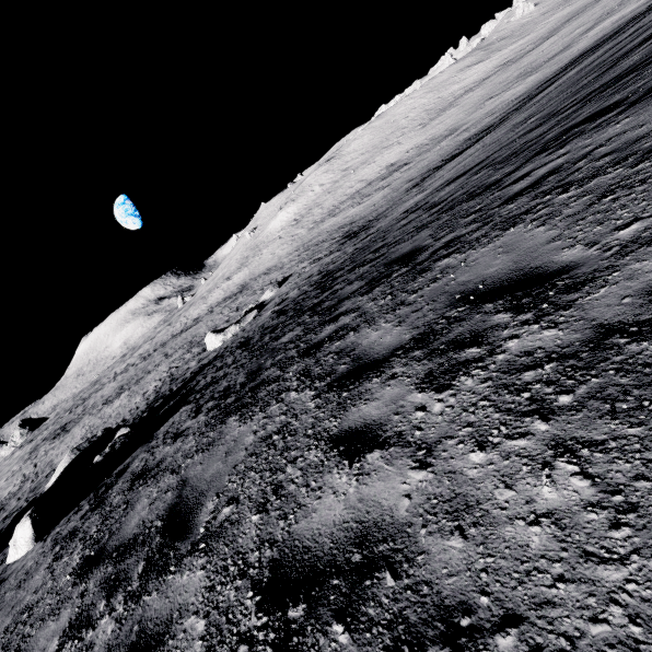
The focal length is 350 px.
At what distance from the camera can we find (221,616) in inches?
87.2

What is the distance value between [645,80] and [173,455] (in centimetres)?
1053

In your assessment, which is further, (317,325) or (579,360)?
(317,325)

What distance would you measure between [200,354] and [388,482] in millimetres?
28409

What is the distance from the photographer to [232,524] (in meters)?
3.02

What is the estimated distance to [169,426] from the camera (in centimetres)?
940

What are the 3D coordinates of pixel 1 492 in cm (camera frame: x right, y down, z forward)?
(-3762, 1929, 4116)

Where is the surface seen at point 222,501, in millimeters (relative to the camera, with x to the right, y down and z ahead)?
(-1018, 1724, 3491)

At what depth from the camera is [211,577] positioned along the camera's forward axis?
2610mm

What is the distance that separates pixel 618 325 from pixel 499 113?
35.4 m

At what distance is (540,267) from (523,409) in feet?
5.58

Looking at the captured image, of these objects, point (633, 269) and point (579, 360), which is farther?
point (633, 269)

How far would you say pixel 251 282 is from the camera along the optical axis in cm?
5006

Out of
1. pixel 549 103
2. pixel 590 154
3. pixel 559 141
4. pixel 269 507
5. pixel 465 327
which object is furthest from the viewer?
pixel 549 103

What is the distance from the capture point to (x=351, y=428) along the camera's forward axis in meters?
3.01

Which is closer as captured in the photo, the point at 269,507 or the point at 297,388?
the point at 269,507

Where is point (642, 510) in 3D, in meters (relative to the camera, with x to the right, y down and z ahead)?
(1.12, 0.65, 1.25)

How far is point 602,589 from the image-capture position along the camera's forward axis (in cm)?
116

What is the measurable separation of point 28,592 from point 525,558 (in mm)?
7110

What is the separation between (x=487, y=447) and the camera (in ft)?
6.27

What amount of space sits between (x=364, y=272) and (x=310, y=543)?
724 cm

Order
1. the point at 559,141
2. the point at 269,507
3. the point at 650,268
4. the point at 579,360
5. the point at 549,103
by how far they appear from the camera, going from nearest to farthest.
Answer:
the point at 579,360, the point at 650,268, the point at 269,507, the point at 559,141, the point at 549,103

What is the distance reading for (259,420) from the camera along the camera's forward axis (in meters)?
4.72
